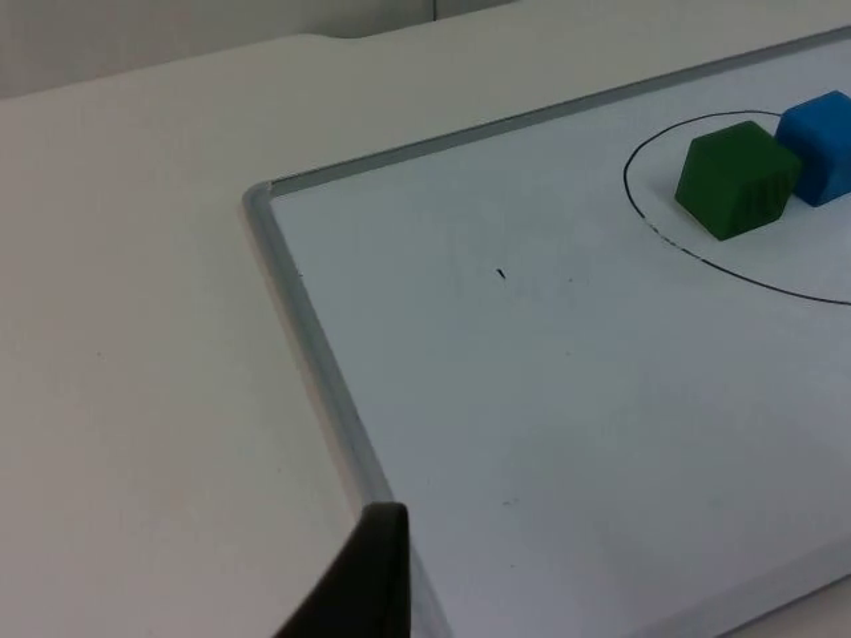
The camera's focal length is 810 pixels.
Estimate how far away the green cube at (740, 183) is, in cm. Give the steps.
Actual span ≈ 7.6 cm
Opposite edges: (691, 144), (779, 215)
Apparent span = √((779 − 691)² + (215 − 144)²) = 113 px
Distance = focal length × actual span ÷ apparent span = 810 × 7.6 ÷ 113 = 54.5 cm
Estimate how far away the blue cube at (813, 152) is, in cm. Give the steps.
Actual span ≈ 6.9 cm
Opposite edges: (813, 100), (813, 205)
Apparent span = 205 − 100 = 105 px
Distance = focal length × actual span ÷ apparent span = 810 × 6.9 ÷ 105 = 53.2 cm
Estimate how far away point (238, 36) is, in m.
0.72
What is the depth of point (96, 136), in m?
0.63
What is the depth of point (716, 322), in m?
0.49
